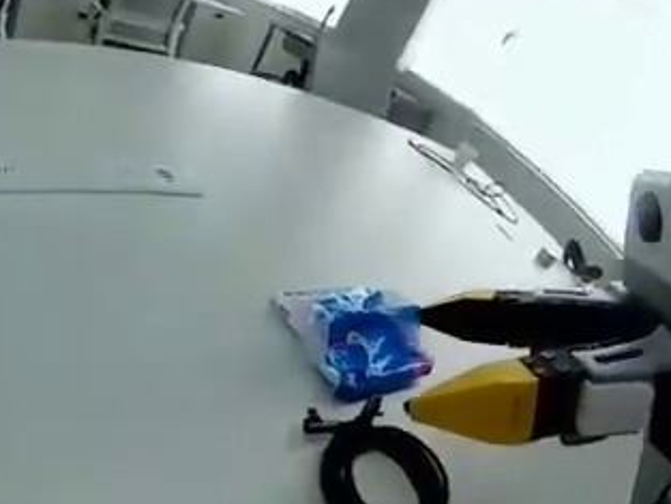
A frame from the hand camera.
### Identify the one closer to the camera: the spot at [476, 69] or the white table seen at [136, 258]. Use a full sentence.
Between the spot at [476, 69] and the white table seen at [136, 258], the lens is nearest to the white table seen at [136, 258].

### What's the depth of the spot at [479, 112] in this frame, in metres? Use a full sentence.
From the viewpoint of this photo, the spot at [479, 112] is 2.43 m away.

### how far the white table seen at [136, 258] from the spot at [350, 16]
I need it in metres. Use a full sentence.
A straight line from the white table seen at [136, 258] to the spot at [350, 16] would be 3.04 m long.

